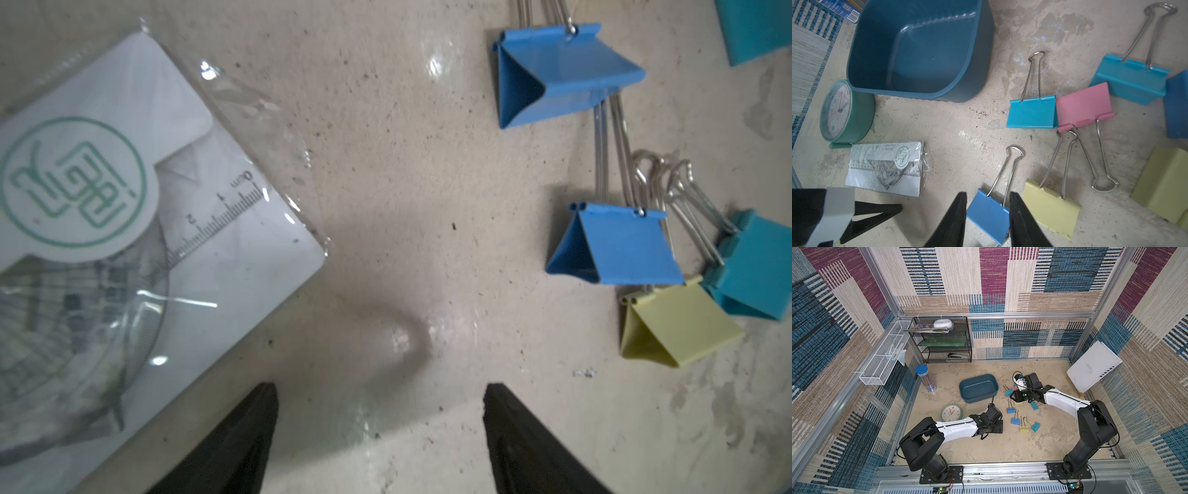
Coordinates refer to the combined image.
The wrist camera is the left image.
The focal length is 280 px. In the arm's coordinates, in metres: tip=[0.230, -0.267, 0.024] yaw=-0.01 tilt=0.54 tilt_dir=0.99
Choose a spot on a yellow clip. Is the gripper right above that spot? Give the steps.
Yellow clip: pixel (677, 324)
Going straight down, the gripper lands at: (382, 388)
Error right in the image: about 0.145 m
Error up in the image: about 0.011 m
Image right, in the arm's axes = (cos(yaw), sin(yaw)) = (cos(-0.01), sin(-0.01)) = (1.000, -0.010)
Image up, in the arm's axes = (-sin(yaw), cos(yaw)) = (0.010, 1.000)
Move = error right * image right + error up * image up = 0.145 * (1.000, -0.010) + 0.011 * (0.010, 1.000) = (0.145, 0.010) m
New position = tip + move = (0.230, -0.267) + (0.145, 0.010) = (0.375, -0.257) m
Distance to move = sqrt(0.145^2 + 0.010^2) = 0.145 m
Lined up (within 0.02 m)? 0.145 >= 0.02, so no
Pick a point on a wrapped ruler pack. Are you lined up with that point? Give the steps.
Wrapped ruler pack: pixel (107, 213)
Going straight down, the gripper lands at: (382, 388)
Error right in the image: about -0.078 m
Error up in the image: about 0.058 m
Image right, in the arm's axes = (cos(yaw), sin(yaw)) = (cos(-0.01), sin(-0.01)) = (1.000, -0.010)
Image up, in the arm's axes = (-sin(yaw), cos(yaw)) = (0.010, 1.000)
Move = error right * image right + error up * image up = -0.078 * (1.000, -0.010) + 0.058 * (0.010, 1.000) = (-0.077, 0.059) m
New position = tip + move = (0.230, -0.267) + (-0.077, 0.059) = (0.153, -0.208) m
Distance to move = sqrt((-0.077)^2 + 0.059^2) = 0.097 m
Lined up (within 0.02 m)? 0.097 >= 0.02, so no
